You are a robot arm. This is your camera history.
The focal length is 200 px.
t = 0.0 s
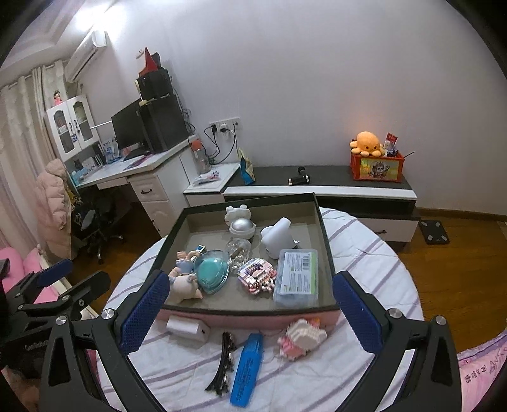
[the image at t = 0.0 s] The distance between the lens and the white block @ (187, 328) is 22 cm.
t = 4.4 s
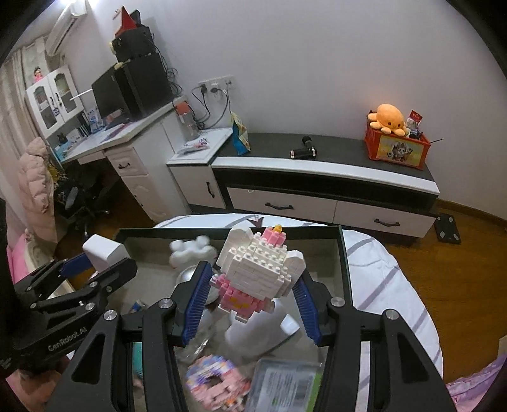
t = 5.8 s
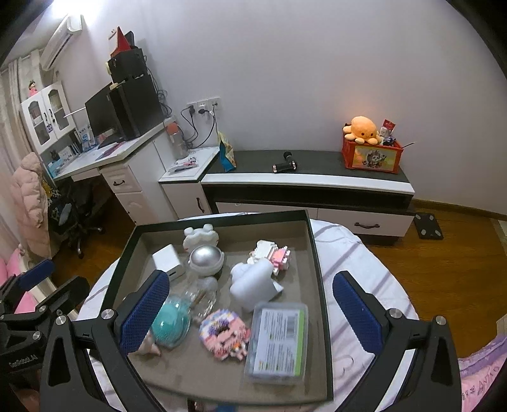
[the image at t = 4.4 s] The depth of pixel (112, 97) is 97 cm.
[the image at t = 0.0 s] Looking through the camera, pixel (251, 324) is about 22 cm away.
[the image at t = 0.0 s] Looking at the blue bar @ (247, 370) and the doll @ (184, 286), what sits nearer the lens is the blue bar.
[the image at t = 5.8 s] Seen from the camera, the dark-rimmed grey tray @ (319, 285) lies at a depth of 19 cm.
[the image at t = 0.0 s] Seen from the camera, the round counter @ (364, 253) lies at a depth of 28 cm.
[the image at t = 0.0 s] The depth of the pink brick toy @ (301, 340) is 18 cm.
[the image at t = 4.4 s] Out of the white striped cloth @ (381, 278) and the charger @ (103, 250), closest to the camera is the charger.
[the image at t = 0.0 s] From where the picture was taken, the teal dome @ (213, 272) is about 29 cm away.
